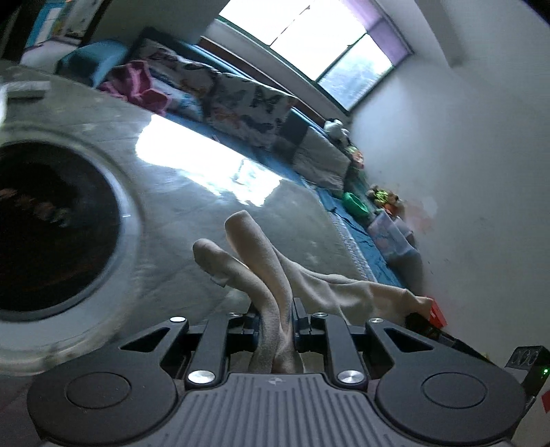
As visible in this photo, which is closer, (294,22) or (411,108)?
(294,22)

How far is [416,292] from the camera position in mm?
1866

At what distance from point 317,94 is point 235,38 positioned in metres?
1.106

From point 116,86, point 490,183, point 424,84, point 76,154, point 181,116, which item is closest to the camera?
point 76,154

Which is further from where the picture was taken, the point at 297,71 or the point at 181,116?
the point at 297,71

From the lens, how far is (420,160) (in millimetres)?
2071

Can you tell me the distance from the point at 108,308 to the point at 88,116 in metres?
0.333

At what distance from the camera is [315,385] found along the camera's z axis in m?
0.060

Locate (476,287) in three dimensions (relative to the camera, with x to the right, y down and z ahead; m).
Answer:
(1.511, 0.349, 1.489)

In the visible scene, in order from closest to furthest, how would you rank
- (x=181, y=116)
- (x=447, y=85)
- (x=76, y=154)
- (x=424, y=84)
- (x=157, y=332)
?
(x=157, y=332) → (x=76, y=154) → (x=181, y=116) → (x=447, y=85) → (x=424, y=84)

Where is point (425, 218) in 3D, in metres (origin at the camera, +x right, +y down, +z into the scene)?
(1.285, -0.198, 1.950)

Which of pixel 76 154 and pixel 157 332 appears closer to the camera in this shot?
pixel 157 332

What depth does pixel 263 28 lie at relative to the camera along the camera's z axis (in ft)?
6.136

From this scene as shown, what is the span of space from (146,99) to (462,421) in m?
1.431

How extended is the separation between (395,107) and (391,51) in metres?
0.795

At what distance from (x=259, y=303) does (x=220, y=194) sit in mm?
300

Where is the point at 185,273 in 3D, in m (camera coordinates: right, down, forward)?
(-0.097, 0.034, 0.259)

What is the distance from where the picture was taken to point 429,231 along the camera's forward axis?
1.900 meters

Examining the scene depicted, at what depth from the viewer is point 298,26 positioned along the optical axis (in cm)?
192.2

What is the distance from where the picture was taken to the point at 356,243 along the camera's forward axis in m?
1.714

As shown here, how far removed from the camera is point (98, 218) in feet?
0.732

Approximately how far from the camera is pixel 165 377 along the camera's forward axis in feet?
0.189

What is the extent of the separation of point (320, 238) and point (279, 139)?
1634 mm
